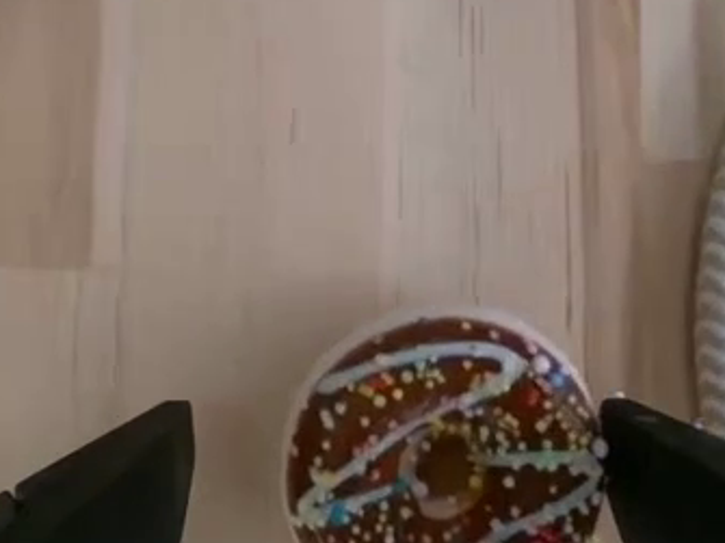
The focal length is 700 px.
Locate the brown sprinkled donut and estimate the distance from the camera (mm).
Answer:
(440, 466), 98 mm

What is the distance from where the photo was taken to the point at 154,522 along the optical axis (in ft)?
0.283

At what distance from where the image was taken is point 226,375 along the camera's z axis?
118 millimetres

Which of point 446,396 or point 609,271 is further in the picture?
point 609,271

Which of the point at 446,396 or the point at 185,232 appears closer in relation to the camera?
the point at 446,396

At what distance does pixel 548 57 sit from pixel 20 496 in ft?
0.340

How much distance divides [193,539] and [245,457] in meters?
0.016

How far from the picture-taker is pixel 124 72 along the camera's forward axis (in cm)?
12.4

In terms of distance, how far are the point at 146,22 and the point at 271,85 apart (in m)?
0.025

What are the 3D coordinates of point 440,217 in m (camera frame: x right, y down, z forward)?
(0.013, -0.009, 0.120)

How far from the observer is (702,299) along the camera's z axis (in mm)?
113

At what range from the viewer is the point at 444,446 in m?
0.098

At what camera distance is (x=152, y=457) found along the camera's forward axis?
8.5 cm

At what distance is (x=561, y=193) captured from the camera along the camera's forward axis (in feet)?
0.392

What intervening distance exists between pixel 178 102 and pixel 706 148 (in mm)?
90

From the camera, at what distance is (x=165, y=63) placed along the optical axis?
0.407ft

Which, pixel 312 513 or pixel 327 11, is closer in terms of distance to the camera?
pixel 312 513

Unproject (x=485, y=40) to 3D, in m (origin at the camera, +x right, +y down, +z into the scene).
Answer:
(0.021, -0.039, 0.123)
